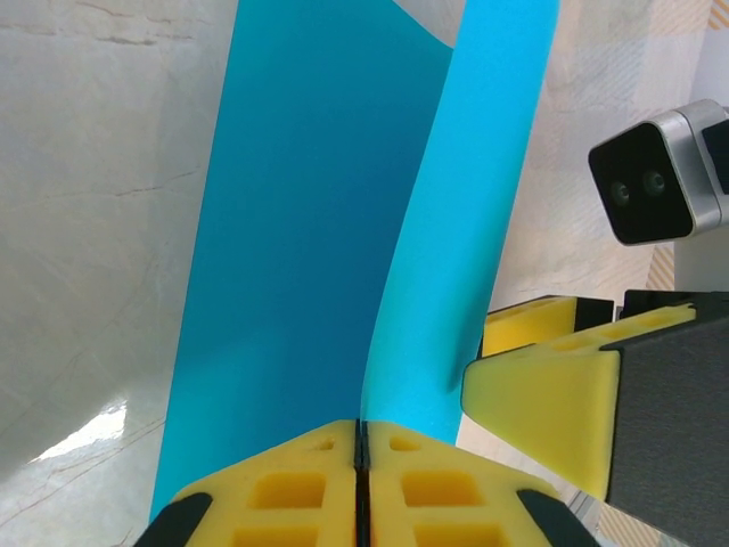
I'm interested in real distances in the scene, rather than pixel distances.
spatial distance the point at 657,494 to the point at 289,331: 3.8 inches
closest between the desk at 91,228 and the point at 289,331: the desk at 91,228
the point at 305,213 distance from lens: 4.8 inches
